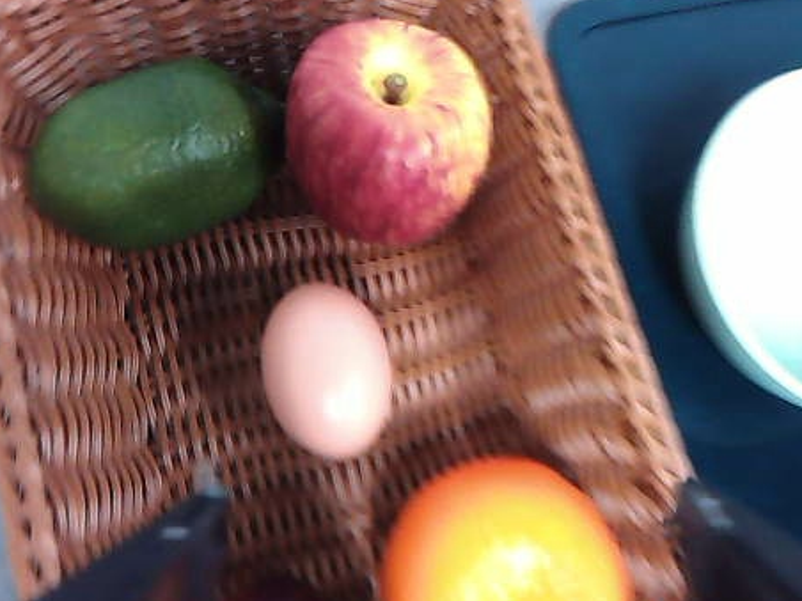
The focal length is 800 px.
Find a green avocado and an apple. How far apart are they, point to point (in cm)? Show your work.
Green avocado: at (165, 149), depth ≈ 25.5 cm
Apple: at (387, 100), depth ≈ 25.6 cm
Difference across the image ≈ 7.2 cm
Depth difference = 25.6 - 25.5 = 0.1 cm
Distance = sqrt(difference across the image^2 + depth difference^2) = sqrt(7.2^2 + 0.1^2) = 7.2 cm
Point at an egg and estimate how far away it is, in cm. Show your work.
Location: (327, 371)
Opposite edges: (326, 284), (326, 456)
Size in pixels = 456 - 284 = 172 px
Physical size ≈ 5.8 cm
Distance from the camera = focal length * physical size / size in pixels = 800 * 5.8 / 172 = 27.0 cm
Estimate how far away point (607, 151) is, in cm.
34.9
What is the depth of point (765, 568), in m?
0.097
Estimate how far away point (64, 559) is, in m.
0.230
